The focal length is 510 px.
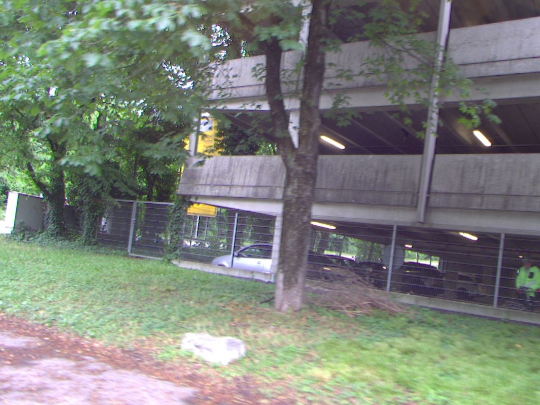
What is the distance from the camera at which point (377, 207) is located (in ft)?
40.7

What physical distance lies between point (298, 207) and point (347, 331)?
2.07 m

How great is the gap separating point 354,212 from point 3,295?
25.8 feet

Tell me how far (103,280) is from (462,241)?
42.9 feet

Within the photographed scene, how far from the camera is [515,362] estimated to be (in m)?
5.62

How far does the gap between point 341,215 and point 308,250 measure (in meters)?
5.03

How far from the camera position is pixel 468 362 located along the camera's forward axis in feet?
18.1

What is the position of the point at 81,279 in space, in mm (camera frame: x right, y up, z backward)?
(-3557, -1433, -10023)

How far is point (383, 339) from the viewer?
667 cm

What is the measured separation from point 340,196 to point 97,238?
33.5 ft

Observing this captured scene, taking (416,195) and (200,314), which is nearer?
(200,314)

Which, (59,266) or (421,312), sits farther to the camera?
(59,266)

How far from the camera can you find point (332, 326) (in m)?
7.23

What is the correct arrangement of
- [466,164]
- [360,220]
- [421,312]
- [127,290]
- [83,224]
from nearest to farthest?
[421,312] → [127,290] → [466,164] → [360,220] → [83,224]

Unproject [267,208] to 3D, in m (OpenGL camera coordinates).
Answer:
(-0.03, -0.18, -14.49)

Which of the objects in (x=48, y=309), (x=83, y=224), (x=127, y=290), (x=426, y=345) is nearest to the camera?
(x=426, y=345)

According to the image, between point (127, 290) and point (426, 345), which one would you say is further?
point (127, 290)

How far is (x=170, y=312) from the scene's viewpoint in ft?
25.0

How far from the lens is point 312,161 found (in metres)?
8.11

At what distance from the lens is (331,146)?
63.5 ft

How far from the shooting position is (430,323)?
7.70m

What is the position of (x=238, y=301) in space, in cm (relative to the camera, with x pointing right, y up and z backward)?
(-56, -170, -912)

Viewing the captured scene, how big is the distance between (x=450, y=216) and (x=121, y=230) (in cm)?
1627
